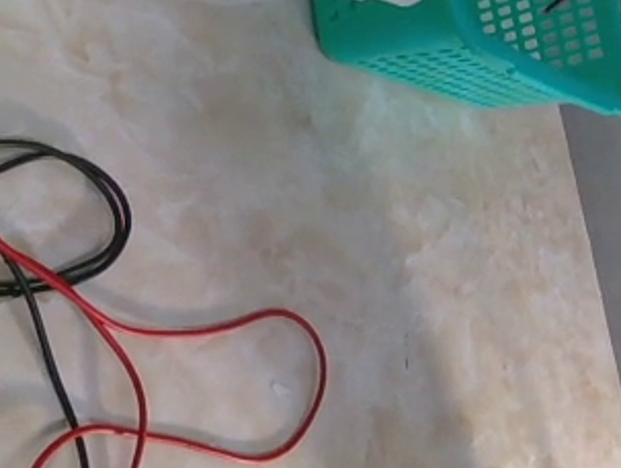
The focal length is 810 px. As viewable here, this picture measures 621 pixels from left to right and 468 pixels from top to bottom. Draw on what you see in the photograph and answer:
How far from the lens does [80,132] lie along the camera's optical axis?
335 millimetres

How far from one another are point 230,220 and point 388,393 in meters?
0.14

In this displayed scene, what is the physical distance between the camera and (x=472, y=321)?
557 mm

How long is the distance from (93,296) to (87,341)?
19 millimetres

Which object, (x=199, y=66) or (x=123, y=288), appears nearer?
(x=123, y=288)

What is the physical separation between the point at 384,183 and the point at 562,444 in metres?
0.26

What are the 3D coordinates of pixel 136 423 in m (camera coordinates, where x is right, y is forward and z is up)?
(-0.072, 0.326, -0.078)

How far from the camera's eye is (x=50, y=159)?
1.052ft

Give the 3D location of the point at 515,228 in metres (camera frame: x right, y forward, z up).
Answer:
(0.154, 0.639, 0.004)

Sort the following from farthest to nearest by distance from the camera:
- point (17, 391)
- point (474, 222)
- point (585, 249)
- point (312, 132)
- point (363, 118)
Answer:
point (585, 249) > point (474, 222) > point (363, 118) > point (312, 132) > point (17, 391)

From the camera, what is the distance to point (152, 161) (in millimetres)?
364

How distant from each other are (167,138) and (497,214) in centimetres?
32.3

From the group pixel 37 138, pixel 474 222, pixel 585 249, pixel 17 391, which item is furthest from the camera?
pixel 585 249

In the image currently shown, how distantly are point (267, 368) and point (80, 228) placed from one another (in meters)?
0.12

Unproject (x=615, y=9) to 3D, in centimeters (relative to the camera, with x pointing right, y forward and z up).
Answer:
(21.4, 59.5, 15.9)

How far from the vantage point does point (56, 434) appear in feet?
0.97

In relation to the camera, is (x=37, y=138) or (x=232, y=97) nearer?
(x=37, y=138)

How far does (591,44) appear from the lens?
60.0 cm

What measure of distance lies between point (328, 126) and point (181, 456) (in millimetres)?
219

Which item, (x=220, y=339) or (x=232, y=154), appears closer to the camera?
(x=220, y=339)

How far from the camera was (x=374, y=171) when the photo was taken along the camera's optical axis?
1.654 ft

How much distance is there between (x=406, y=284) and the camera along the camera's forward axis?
506 mm

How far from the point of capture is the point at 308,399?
1.353 ft
